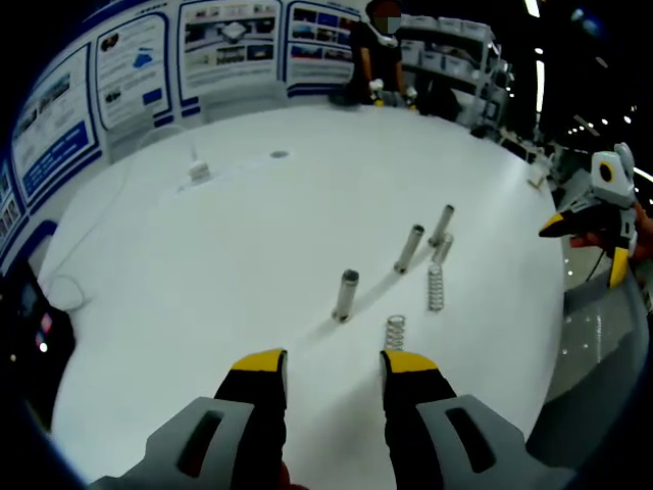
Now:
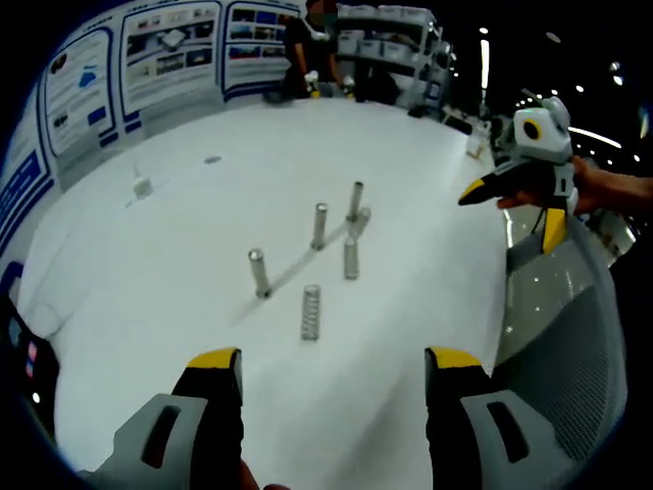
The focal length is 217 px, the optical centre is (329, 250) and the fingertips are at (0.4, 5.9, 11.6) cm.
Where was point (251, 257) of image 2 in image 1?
[346, 281]
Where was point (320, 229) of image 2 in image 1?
[410, 252]
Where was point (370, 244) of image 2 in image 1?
[454, 274]
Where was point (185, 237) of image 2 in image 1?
[247, 235]
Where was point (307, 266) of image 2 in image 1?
[389, 291]
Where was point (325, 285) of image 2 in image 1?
[409, 315]
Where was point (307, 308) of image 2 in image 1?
[389, 339]
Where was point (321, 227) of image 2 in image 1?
[412, 250]
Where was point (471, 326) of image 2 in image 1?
[531, 368]
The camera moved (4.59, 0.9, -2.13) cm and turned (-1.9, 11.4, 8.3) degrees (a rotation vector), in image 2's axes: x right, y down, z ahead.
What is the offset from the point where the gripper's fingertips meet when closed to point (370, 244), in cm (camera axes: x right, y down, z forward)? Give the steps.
Same point in image 1: (454, 274)
Lens distortion: too large to triangulate
Estimated depth ~ 26.7 cm
Right of the camera = (x - centre x) * depth / focal length = (370 - 329) * 26.7 / 217 = 5.0 cm
Down from the camera = (y - centre y) * depth / focal length = (244 - 250) * 26.7 / 217 = -0.7 cm
Offset = (right, down, depth) - fingertips = (5.0, -0.7, 26.7) - (0.4, 5.9, 11.6) = (4.6, -6.6, 15.1) cm
Between the fingers? no
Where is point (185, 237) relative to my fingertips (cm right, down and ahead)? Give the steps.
Same point in image 1: (247, 235)
Lens distortion: too large to triangulate
Estimated depth ~ 23.9 cm
Right of the camera ~ -19.0 cm
Down from the camera ~ -1.7 cm
Offset = (right, down, depth) - fingertips = (-19.0, -1.7, 23.9) - (0.4, 5.9, 11.6) = (-19.4, -7.6, 12.3) cm
Between the fingers? no
